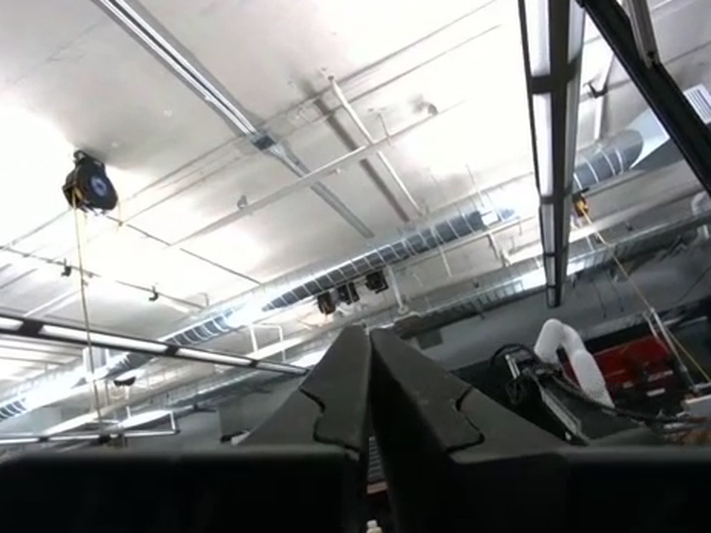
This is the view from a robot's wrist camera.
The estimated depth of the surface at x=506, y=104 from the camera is 125.2 inches.
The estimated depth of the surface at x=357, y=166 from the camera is 130.8 inches.
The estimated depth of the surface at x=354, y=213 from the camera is 151.3 inches.
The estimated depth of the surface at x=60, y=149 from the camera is 97.4 inches.
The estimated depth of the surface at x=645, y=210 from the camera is 191.7 inches.
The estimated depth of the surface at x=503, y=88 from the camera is 119.9 inches.
